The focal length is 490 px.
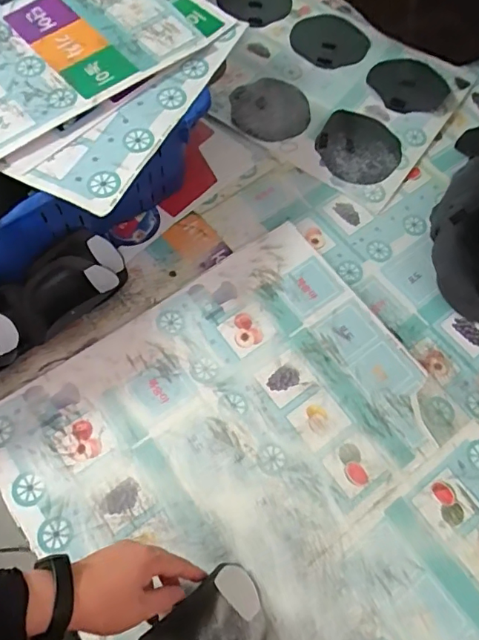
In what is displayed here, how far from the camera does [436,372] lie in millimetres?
696

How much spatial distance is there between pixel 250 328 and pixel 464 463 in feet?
1.09

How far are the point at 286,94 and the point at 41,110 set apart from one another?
1.540 ft

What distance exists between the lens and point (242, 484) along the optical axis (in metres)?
0.62

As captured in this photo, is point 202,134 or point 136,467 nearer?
point 136,467

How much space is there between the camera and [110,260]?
73.8 cm

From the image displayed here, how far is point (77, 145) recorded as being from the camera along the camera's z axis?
62.8 cm

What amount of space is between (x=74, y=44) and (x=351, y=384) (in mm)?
612

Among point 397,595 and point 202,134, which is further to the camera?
point 202,134

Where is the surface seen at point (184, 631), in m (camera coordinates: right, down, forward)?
(-0.058, 0.327, 0.516)

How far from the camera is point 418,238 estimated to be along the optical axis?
2.617 ft

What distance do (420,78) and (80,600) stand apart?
3.279ft

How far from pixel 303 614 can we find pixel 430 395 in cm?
32.3

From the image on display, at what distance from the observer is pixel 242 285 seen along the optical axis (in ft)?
2.39

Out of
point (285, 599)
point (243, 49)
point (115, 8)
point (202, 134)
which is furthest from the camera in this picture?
point (243, 49)

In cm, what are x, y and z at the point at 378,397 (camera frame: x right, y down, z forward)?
(19.0, 10.6, 67.0)

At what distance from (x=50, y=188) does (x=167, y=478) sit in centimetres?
38.5

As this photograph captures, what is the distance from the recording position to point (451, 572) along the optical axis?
58.3 centimetres

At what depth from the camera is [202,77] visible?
27.26 inches

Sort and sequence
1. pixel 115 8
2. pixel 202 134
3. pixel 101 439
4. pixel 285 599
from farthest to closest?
1. pixel 202 134
2. pixel 115 8
3. pixel 101 439
4. pixel 285 599

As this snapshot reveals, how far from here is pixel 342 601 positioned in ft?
1.87

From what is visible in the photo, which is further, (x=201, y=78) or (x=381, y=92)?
(x=381, y=92)

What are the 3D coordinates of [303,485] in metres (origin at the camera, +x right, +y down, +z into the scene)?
(0.081, 0.209, 0.620)
